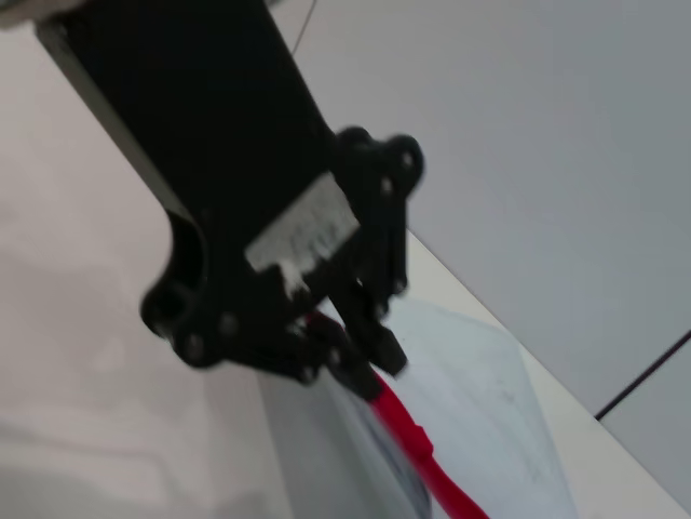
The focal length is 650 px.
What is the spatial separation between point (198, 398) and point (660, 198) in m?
0.303

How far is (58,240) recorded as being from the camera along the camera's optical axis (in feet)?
1.239

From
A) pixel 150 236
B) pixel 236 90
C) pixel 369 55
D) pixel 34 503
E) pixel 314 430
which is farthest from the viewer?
pixel 369 55

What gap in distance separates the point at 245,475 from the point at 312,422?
53mm

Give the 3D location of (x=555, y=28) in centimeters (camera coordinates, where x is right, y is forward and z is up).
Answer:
(13.5, 44.0, 15.5)

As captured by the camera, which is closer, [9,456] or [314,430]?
[9,456]

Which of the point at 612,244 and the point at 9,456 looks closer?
the point at 9,456

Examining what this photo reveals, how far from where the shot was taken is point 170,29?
12.8 centimetres

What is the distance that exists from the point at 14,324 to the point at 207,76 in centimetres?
24.4

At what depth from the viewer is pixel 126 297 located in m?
0.368

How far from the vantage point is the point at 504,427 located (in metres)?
0.422

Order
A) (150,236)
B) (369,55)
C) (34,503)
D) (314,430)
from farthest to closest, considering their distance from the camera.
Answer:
(369,55) > (150,236) > (314,430) > (34,503)

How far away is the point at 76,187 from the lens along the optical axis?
0.416 m

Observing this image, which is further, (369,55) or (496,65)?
(369,55)

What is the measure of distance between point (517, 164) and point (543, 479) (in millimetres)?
216

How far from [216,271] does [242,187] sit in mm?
20

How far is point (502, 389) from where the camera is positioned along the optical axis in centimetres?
45.0

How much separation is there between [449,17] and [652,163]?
18.8 centimetres

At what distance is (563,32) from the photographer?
17.21 inches

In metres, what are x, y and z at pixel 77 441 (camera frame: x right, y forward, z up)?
(-0.123, 0.295, -0.081)

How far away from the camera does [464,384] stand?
0.437 meters

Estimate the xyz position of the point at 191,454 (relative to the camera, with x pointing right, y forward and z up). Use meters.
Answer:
(-0.077, 0.314, -0.092)

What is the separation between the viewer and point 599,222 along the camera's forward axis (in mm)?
442
